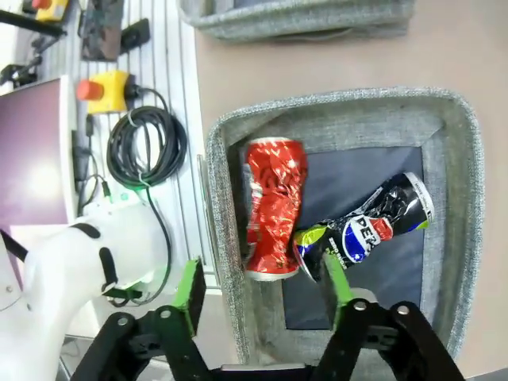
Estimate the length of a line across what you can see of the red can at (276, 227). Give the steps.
Physical size ~ 12.4 cm
Opposite edges: (276, 279), (277, 137)
Size in the image = sqrt((277 - 276)**2 + (279 - 137)**2) = 142 px
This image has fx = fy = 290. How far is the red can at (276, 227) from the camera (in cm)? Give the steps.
Distance = focal length * physical size / size in the image = 290 * 12.4 / 142 = 25.3 cm
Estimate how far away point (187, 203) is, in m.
0.495
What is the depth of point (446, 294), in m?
0.246
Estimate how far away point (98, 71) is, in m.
0.506
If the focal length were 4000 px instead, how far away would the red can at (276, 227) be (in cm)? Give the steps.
Distance = focal length * physical size / size in the image = 4000 * 12.4 / 142 = 349.3 cm
